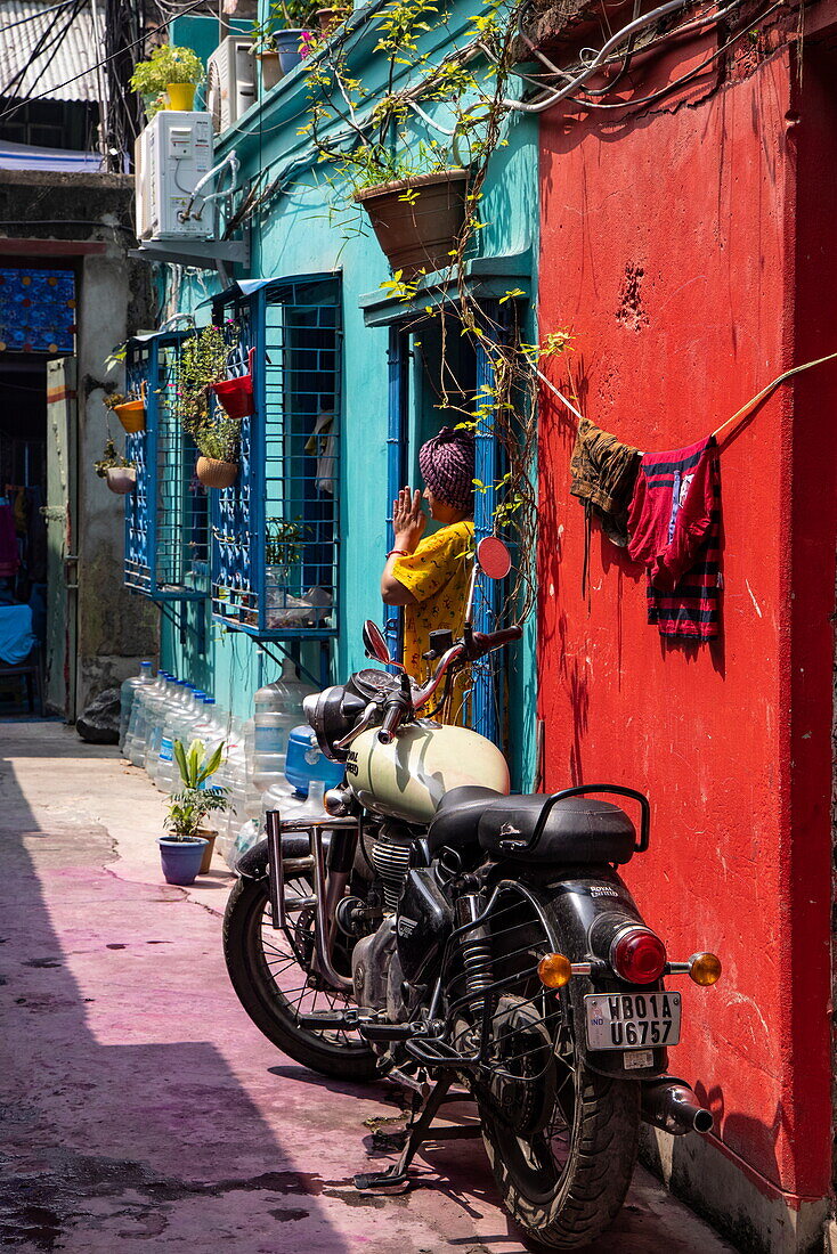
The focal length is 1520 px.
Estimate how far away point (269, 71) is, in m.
9.312
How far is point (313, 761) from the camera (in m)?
7.387
